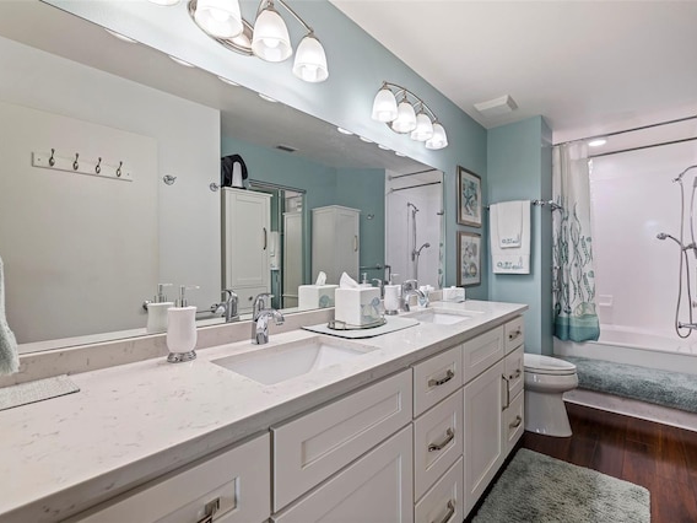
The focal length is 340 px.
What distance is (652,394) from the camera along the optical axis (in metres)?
2.29

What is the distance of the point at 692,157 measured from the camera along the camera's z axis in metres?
3.07

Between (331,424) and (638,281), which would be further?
(638,281)

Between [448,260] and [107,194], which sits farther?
[448,260]

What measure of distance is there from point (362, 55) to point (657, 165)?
138 inches

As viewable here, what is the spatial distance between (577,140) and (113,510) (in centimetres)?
364

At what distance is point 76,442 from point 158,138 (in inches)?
33.4

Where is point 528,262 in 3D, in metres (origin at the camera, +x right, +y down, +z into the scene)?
(1.49, 0.01, 2.71)

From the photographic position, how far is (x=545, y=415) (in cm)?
215

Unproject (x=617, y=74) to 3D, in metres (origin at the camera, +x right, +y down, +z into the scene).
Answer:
(1.73, -1.20, 2.08)

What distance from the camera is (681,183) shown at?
10.5ft

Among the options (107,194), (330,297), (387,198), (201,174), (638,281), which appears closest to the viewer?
(107,194)

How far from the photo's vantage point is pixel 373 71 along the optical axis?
1.81 meters

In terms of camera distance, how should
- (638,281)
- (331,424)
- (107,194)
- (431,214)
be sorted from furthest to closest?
1. (638,281)
2. (431,214)
3. (107,194)
4. (331,424)

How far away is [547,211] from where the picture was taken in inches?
113

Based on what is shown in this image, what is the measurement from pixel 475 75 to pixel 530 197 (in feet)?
3.70

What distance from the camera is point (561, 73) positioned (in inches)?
82.3

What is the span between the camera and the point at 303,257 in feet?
4.80

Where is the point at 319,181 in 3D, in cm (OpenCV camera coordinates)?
(-13, -36, 153)

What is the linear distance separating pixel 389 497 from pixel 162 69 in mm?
1427

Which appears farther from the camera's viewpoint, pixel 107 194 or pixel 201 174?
pixel 201 174

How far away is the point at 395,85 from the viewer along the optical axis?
186 cm

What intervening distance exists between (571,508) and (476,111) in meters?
2.58
